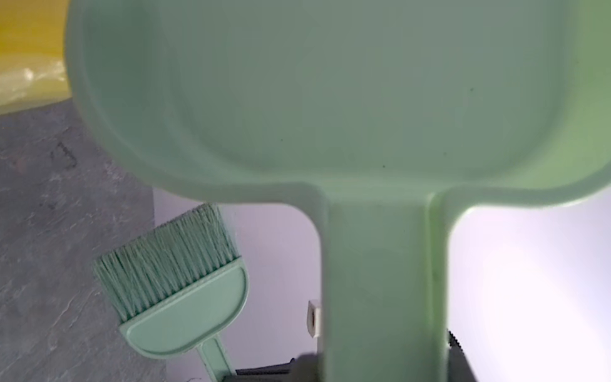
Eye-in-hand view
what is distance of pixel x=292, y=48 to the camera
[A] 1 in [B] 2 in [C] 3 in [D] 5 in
[D]
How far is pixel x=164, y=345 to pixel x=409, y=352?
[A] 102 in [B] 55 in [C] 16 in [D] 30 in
[C]
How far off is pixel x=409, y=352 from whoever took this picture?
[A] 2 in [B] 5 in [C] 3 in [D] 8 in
[C]
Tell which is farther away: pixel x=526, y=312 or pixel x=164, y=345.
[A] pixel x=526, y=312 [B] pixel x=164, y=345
[A]
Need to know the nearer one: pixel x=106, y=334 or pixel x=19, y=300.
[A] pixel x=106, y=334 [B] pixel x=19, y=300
[B]
